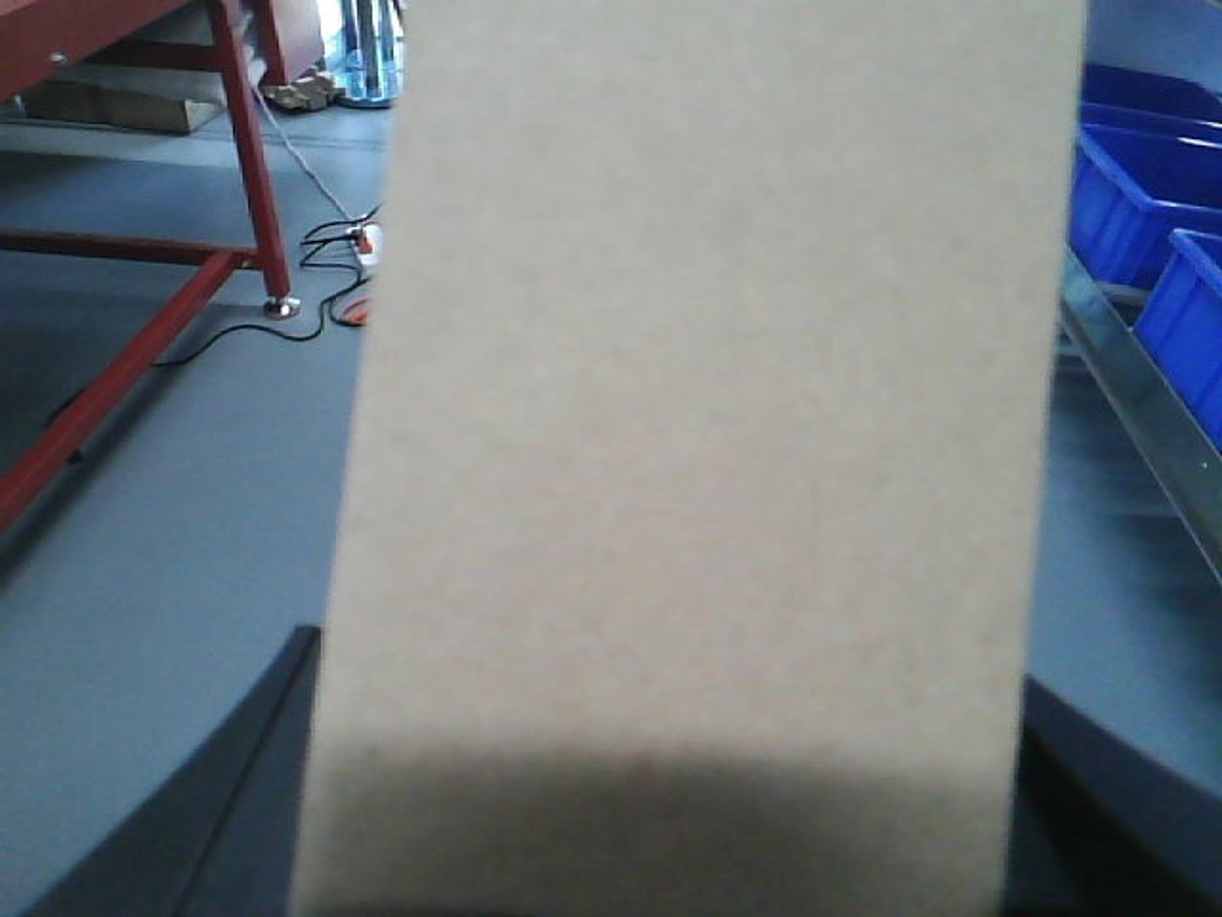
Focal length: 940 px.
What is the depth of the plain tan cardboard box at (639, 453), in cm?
7.4
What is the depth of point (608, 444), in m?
0.075
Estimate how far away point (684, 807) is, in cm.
7.4
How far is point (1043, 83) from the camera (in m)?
0.077
